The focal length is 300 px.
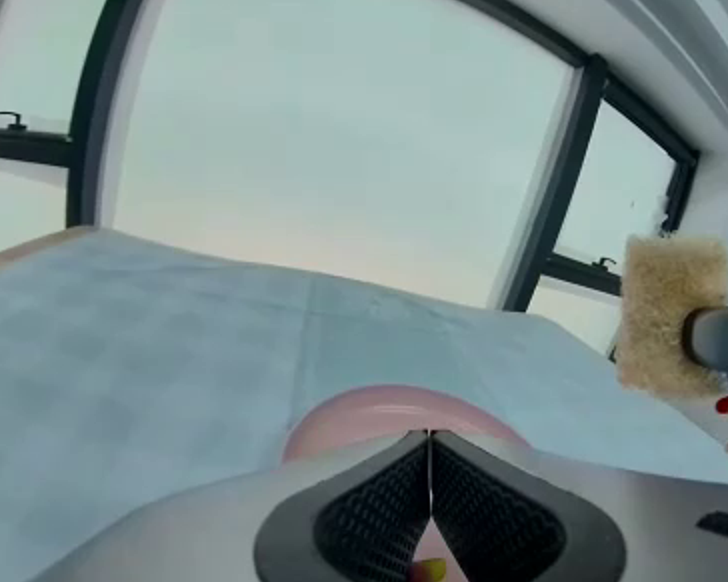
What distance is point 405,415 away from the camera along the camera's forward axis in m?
0.312

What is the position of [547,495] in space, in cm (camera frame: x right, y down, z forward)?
(4.1, 5.0, 5.5)

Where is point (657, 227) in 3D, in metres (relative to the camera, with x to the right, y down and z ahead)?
(1.555, -0.345, 1.128)

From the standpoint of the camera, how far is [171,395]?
0.298 metres

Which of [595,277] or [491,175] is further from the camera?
[595,277]

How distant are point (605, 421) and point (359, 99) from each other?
1.081 metres

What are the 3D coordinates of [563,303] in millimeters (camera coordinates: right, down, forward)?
(929, 64, 1220)

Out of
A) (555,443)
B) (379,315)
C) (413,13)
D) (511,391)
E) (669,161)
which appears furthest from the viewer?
(669,161)

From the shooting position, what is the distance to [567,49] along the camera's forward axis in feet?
2.599

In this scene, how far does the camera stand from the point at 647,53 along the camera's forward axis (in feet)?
1.933

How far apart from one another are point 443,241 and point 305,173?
54.5cm

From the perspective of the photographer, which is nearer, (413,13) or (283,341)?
(283,341)

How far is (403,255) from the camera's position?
3.593 ft

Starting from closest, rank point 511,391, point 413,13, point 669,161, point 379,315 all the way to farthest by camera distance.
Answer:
point 511,391
point 379,315
point 413,13
point 669,161

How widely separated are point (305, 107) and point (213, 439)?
3.152 ft

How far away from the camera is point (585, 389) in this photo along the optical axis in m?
0.469

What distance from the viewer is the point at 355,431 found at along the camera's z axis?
0.929 ft

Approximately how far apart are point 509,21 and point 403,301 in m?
1.089

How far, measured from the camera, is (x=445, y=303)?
0.786 meters

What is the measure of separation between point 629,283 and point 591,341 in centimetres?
169.5

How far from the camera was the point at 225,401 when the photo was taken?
31.3 cm

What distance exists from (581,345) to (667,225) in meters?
1.208

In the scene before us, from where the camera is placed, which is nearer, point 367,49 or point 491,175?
point 367,49
